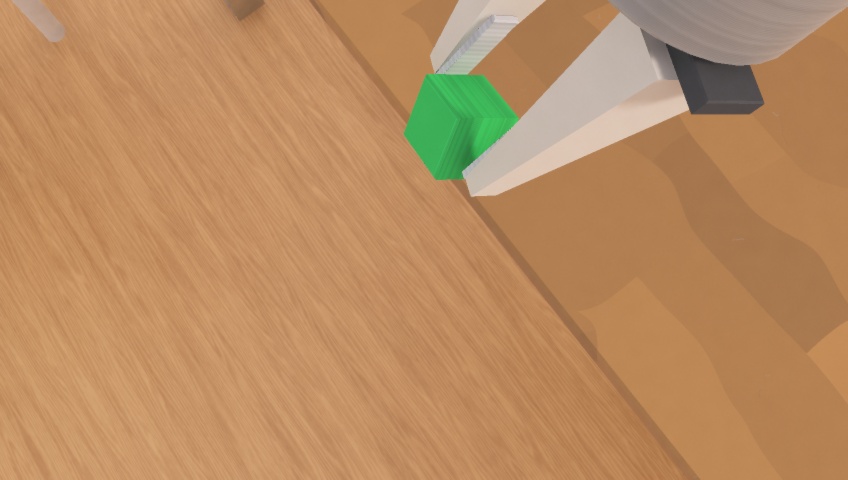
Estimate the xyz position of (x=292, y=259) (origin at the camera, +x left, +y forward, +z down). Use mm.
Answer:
(165, 1525, 24)

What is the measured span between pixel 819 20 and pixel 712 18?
0.025 meters

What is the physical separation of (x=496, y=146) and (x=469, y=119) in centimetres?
1.5

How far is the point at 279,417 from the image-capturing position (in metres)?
1.457

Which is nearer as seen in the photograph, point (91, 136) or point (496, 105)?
point (496, 105)

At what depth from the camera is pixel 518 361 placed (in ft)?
4.683

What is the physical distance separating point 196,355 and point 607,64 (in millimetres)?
1274

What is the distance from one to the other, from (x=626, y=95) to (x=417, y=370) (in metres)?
1.183

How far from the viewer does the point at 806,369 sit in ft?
1.972

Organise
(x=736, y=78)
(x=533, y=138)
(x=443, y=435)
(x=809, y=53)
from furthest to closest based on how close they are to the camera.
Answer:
(x=443, y=435) > (x=809, y=53) > (x=533, y=138) > (x=736, y=78)

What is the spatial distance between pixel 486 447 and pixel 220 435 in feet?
1.060

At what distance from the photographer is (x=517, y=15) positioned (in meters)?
0.342

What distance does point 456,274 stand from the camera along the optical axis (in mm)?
1479

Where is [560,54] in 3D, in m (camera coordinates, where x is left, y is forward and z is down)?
(-0.077, 0.686, -0.105)

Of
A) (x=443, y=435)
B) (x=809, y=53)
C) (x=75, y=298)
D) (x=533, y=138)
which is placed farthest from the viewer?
(x=75, y=298)

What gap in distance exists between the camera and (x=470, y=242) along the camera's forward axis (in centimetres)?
149.0

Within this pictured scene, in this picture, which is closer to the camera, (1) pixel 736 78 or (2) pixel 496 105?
(1) pixel 736 78

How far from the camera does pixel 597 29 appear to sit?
2.253 feet

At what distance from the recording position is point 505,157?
33.1 centimetres

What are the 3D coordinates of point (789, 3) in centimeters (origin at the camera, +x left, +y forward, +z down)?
(-7.4, 24.6, -4.8)

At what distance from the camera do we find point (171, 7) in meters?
1.690

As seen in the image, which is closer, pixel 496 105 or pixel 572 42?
pixel 496 105

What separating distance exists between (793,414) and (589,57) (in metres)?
0.359
